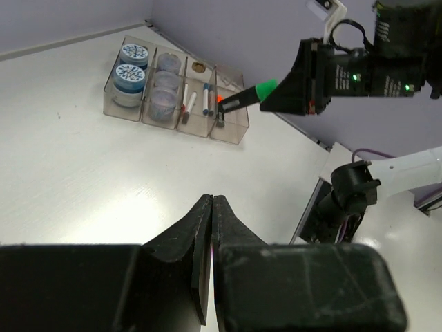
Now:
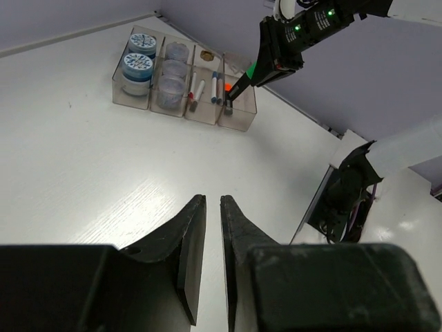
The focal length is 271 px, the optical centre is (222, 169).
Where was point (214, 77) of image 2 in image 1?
[205, 89]
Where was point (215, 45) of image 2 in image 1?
[206, 57]
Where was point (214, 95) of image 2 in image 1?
[206, 107]
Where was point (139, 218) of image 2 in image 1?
[131, 234]
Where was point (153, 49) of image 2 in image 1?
[145, 60]
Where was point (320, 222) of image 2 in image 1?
[312, 235]
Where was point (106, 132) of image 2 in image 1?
[97, 144]
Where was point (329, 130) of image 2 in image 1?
[318, 142]
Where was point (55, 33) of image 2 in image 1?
[43, 41]
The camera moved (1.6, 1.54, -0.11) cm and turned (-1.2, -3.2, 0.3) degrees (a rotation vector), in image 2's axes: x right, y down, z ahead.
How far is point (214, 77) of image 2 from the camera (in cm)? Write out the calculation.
Match in image 1: (205, 89)
Lens distortion: small
With the camera's turn undone = (205, 89) rotated by (1.2, 3.2, -0.3) degrees = (220, 83)
Shift in x = 220 - 214 = 6 px, too small to triangulate
Depth by eye ≈ 73.1 cm
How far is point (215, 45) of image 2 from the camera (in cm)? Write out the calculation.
Match in image 1: (206, 57)
Lens distortion: small
With the camera's turn undone = (206, 57) rotated by (1.2, 3.2, -0.3) degrees = (220, 51)
Shift in y = 51 - 45 = 6 px, too small to triangulate
Depth by eye ≈ 86.8 cm
